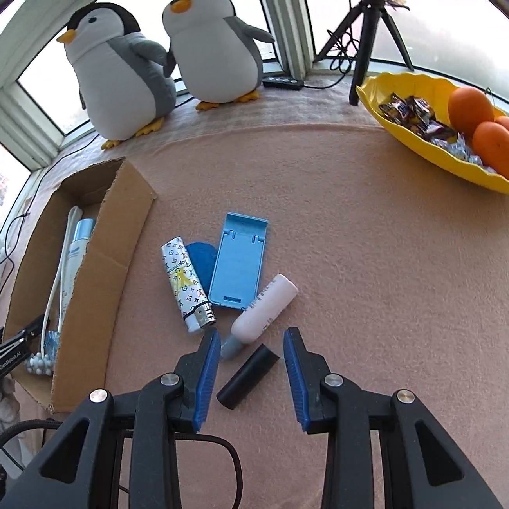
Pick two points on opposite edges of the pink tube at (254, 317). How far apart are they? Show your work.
Real size ≈ 2.0 cm
Edge pixels: (245, 309), (266, 329)
Apparent size = √((266 - 245)² + (329 - 309)²) = 29 px
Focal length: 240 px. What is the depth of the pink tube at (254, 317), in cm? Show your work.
Depth = focal length · real size / apparent size = 240 · 2.0 / 29 = 16.6 cm
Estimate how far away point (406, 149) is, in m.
0.20
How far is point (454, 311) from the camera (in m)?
0.14
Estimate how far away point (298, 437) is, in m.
0.14
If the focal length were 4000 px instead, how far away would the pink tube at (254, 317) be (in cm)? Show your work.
Depth = focal length · real size / apparent size = 4000 · 2.0 / 29 = 275.9 cm
